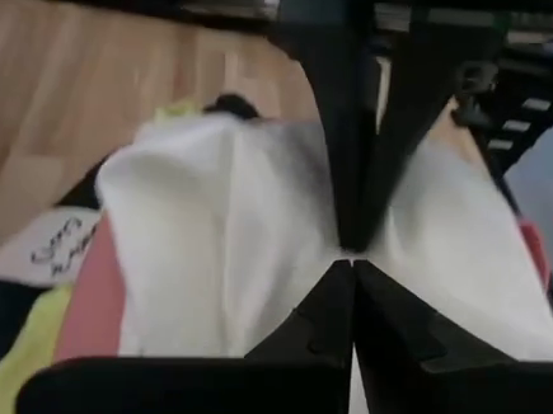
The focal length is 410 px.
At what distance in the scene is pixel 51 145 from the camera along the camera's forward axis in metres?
0.345

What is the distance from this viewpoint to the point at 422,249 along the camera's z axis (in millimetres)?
141

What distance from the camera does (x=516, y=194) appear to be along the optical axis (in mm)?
1438

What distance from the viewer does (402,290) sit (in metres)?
0.084

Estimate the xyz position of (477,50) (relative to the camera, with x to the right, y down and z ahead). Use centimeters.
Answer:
(5.6, -4.4, 11.0)

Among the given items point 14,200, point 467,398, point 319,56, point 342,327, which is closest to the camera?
point 467,398

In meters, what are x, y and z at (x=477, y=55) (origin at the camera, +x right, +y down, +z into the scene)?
(0.056, -0.042, 0.111)

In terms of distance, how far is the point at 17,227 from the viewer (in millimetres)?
296

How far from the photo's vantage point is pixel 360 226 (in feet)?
0.467

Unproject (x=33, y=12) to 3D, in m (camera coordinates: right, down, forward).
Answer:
(-0.242, -0.196, 0.434)

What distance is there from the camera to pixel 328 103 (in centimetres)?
13.6

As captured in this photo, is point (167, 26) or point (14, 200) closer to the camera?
point (14, 200)

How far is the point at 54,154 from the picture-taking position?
1.118ft

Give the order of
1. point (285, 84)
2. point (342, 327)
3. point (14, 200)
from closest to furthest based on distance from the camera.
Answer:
point (342, 327)
point (14, 200)
point (285, 84)

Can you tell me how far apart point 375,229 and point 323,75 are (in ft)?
0.180

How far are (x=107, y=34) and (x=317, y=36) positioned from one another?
38.0cm

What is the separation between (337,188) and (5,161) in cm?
29.3

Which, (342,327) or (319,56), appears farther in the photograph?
(319,56)

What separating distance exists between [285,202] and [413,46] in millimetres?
68

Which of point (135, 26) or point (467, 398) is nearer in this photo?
point (467, 398)

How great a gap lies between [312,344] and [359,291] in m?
0.029

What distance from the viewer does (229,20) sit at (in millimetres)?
484
